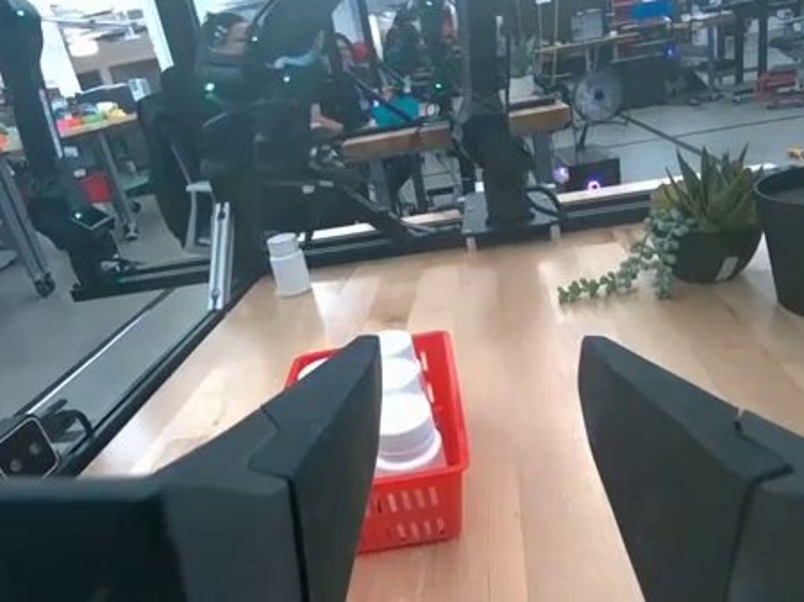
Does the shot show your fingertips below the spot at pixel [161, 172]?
yes
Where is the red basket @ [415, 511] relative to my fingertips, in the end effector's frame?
0.016 m left, 0.151 m down, 0.132 m forward
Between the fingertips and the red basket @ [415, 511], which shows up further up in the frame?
the fingertips
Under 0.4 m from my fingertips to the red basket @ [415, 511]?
yes
